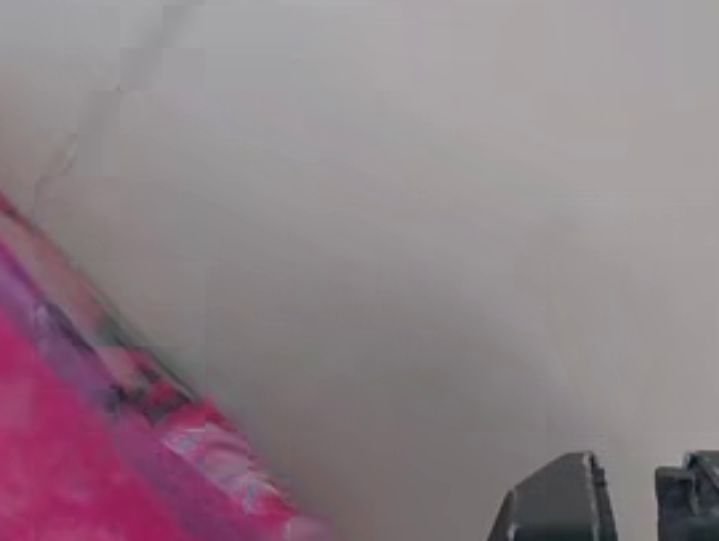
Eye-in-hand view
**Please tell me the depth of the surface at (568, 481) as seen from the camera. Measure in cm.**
8.1

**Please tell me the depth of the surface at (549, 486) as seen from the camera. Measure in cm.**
8.0

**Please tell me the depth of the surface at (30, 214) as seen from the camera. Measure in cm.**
17.1

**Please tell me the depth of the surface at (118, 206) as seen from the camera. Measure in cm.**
16.6

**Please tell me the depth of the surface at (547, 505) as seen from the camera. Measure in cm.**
7.6

